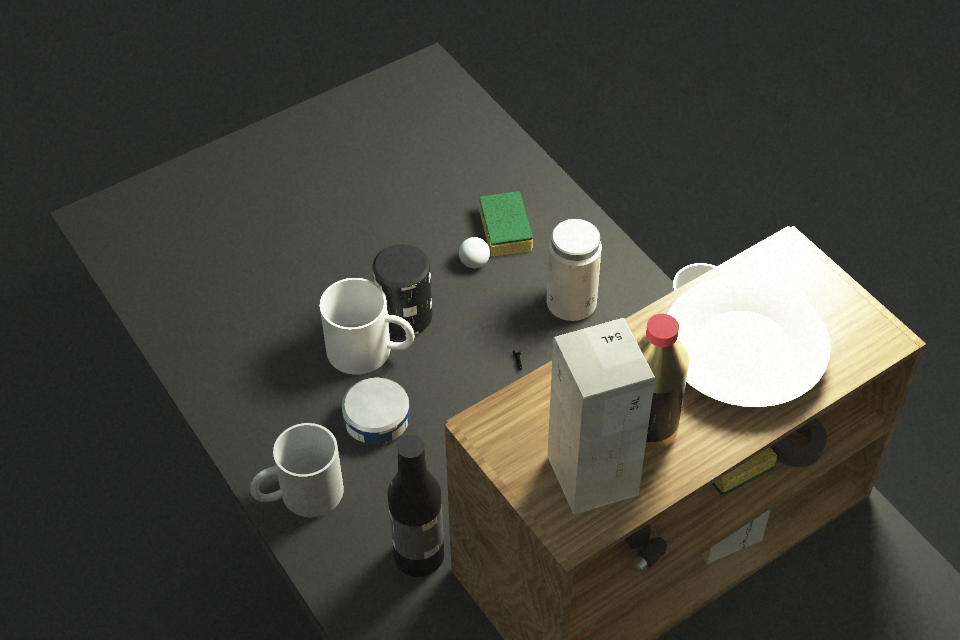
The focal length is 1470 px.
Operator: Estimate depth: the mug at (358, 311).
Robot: 1.96m
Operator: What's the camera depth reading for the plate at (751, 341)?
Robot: 1.57m
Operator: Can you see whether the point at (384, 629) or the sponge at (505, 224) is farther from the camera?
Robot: The sponge at (505, 224)
